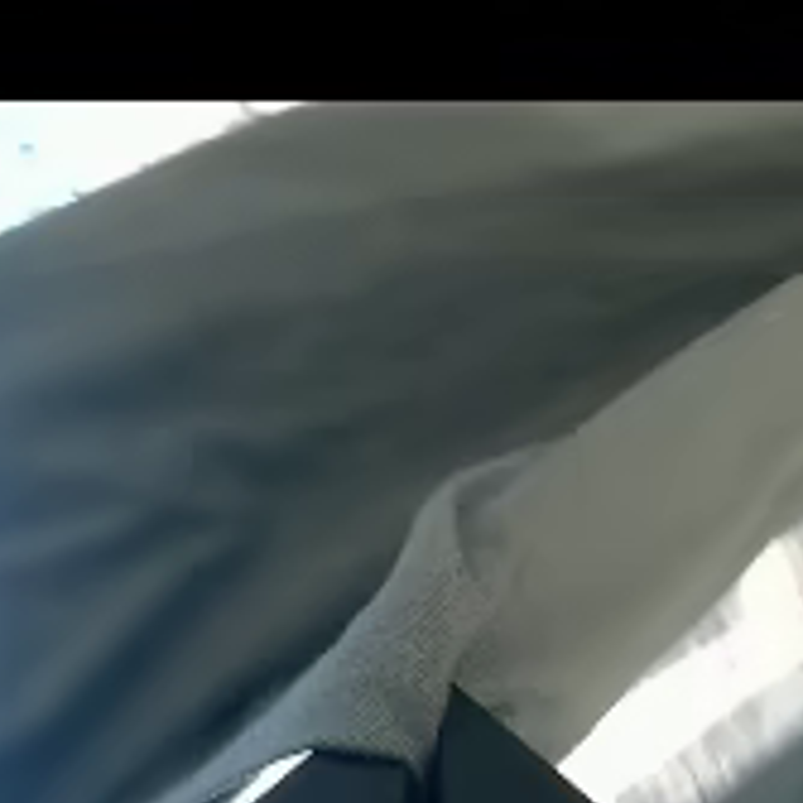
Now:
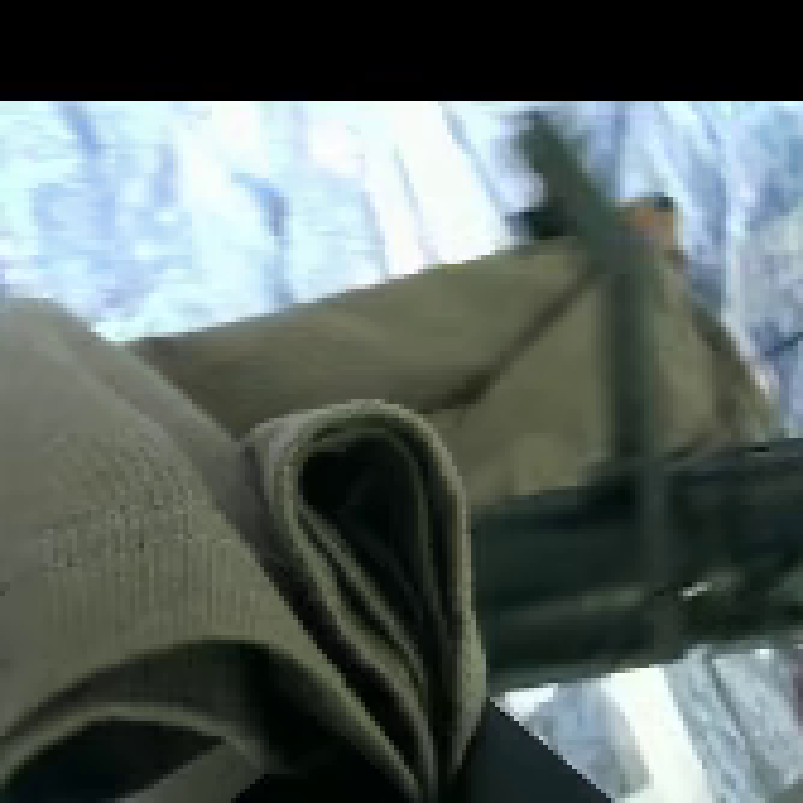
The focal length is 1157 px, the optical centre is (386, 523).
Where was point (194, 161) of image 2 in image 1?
out of view
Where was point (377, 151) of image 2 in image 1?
out of view
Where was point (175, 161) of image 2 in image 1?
out of view
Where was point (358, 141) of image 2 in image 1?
out of view
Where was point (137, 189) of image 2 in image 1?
out of view
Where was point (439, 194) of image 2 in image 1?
out of view
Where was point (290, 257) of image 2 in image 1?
out of view
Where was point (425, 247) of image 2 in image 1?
out of view
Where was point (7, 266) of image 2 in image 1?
out of view
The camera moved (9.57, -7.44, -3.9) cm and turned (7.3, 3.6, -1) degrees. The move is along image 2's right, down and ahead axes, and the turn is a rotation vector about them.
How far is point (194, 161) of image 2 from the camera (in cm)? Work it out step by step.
Match in image 1: out of view, so can't triangulate
Depth by eye ≈ 49.0 cm
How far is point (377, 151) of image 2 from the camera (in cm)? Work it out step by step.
Match in image 1: out of view, so can't triangulate
Depth by eye ≈ 54.1 cm
